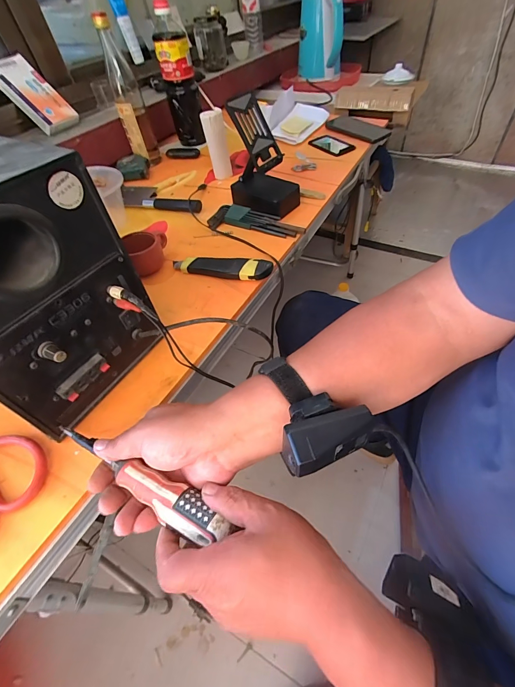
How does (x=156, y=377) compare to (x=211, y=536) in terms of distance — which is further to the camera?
(x=156, y=377)

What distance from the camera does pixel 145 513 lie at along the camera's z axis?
0.277 metres

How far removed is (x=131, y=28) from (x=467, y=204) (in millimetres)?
1396

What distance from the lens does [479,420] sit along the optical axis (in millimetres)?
241

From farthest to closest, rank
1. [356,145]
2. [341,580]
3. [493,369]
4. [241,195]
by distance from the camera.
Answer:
[356,145], [241,195], [493,369], [341,580]

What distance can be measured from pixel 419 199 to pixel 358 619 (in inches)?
66.99

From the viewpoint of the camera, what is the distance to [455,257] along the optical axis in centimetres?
22.7

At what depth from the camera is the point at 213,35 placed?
89.8cm

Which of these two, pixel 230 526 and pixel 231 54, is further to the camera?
pixel 231 54

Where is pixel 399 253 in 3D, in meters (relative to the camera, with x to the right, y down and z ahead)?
(0.596, -0.374, 1.255)

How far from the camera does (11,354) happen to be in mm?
267

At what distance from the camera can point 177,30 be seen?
2.285ft

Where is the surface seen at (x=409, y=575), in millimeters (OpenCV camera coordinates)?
(119, 179, 239)

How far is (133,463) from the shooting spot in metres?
0.291

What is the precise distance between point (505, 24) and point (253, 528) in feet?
5.960

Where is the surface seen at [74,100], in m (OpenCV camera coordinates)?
(-0.410, -0.553, 0.736)

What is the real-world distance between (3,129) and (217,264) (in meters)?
0.598

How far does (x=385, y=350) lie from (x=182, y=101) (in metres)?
0.823

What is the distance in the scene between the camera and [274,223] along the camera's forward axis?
55.2 centimetres

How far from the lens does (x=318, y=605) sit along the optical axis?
20.2 cm

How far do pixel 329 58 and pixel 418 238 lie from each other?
0.752 m

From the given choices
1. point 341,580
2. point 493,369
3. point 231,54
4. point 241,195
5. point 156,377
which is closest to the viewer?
point 341,580

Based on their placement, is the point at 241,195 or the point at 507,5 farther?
the point at 507,5
